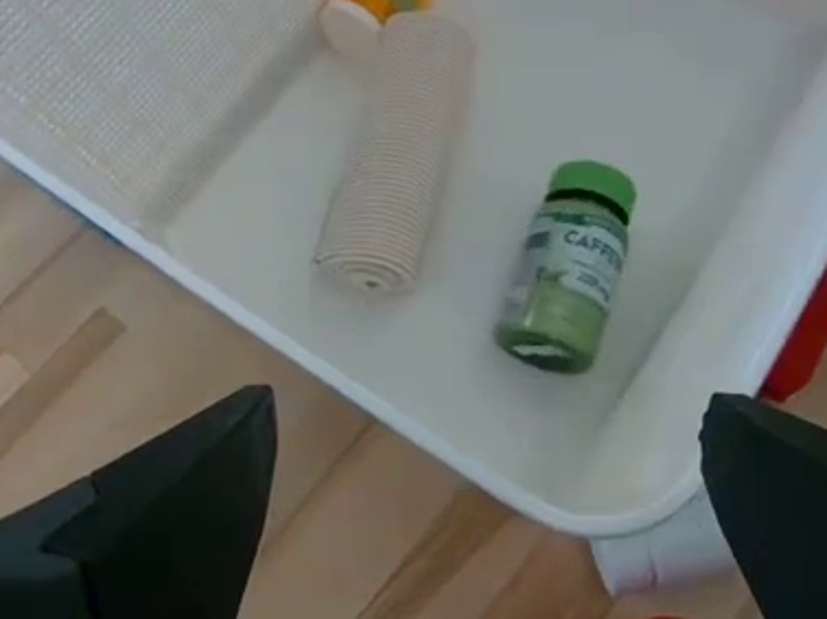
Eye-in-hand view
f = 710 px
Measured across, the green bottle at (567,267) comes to 4.8cm.
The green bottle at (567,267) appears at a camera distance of 33.5cm.
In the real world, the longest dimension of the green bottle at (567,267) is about 10.5cm.
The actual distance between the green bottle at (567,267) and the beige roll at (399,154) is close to 11.2cm.
